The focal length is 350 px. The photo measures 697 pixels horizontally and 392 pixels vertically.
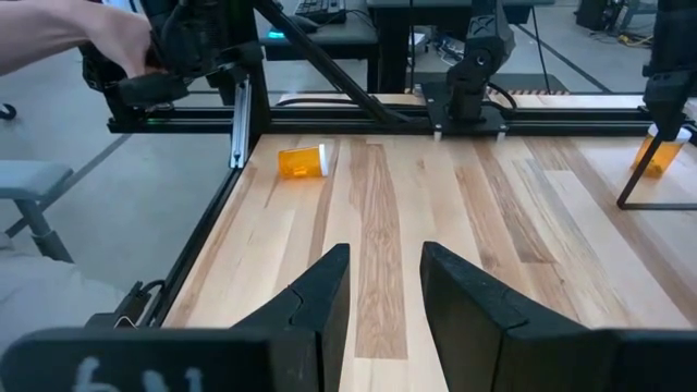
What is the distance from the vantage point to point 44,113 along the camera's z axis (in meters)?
2.669

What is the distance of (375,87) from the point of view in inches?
39.62

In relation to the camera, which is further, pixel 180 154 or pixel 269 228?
pixel 180 154

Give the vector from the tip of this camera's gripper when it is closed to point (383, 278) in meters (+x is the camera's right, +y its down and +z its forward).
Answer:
(0.023, 0.067, 0.264)

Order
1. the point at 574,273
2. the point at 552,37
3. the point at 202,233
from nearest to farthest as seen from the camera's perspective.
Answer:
the point at 574,273, the point at 202,233, the point at 552,37

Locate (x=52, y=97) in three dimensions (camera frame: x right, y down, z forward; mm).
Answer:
(-2499, -835, 2902)

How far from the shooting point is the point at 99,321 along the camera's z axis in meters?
0.272

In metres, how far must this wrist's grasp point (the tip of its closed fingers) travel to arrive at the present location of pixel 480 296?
0.042

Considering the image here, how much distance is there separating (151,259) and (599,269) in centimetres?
162.0

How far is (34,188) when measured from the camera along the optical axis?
63.4cm

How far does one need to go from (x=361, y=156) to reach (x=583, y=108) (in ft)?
1.413

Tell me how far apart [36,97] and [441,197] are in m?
3.766

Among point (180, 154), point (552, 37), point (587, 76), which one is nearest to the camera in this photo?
point (180, 154)

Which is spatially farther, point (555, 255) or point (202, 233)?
point (202, 233)

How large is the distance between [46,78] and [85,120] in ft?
3.953

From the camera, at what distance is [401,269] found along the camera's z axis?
1.254ft

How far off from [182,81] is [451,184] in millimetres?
367

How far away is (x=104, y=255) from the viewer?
1542mm

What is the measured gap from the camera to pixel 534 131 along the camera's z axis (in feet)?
1.983

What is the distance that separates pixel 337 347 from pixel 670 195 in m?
0.588

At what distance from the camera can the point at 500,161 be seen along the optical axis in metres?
0.544

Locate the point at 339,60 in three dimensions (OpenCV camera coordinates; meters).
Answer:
(-0.036, -0.369, 0.947)

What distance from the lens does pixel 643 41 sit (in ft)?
11.662

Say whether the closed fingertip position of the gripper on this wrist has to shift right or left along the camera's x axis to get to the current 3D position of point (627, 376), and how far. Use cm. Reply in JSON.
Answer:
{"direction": "right", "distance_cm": 1.7}

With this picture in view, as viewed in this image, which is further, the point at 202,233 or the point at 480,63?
the point at 480,63

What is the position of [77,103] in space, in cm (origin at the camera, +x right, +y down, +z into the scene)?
(-221.0, -75.3, 280.1)

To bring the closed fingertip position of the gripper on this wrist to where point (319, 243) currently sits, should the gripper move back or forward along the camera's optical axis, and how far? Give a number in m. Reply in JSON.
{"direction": "forward", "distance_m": 0.306}
